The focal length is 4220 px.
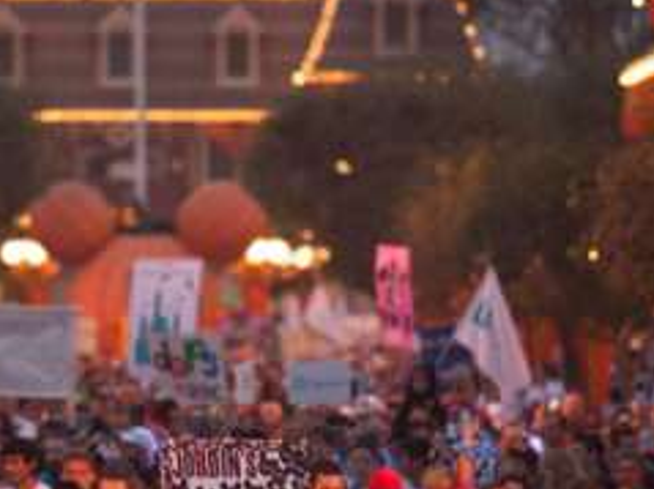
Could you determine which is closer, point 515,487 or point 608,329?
point 515,487

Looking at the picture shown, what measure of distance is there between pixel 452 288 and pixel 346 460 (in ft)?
154

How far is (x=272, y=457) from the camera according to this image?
18033mm

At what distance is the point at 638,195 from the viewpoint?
4495cm

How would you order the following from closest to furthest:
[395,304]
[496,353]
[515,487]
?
[515,487], [496,353], [395,304]

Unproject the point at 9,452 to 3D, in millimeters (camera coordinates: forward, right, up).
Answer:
(23274, -1756, -1150)

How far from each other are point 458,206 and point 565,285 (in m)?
6.82

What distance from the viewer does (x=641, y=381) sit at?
184 feet

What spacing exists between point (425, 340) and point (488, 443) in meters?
16.9

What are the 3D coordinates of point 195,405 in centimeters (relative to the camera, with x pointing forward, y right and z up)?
(3733, -116, -143)

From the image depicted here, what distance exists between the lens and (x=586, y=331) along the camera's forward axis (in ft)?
210

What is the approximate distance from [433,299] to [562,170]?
8.38 m

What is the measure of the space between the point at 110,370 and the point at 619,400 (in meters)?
7.87

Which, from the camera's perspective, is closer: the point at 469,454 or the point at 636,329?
the point at 469,454

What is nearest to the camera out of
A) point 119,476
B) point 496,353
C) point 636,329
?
point 119,476

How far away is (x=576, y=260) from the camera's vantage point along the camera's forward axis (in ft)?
192

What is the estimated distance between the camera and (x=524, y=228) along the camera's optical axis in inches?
2652

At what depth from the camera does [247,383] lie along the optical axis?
45.8m

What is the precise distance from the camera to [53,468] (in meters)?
26.9

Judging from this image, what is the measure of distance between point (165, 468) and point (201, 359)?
64.4ft

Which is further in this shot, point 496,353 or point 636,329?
point 636,329

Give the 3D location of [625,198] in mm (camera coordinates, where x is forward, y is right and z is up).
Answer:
(45294, 3190, 496)

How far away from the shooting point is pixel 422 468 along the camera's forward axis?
1012 inches
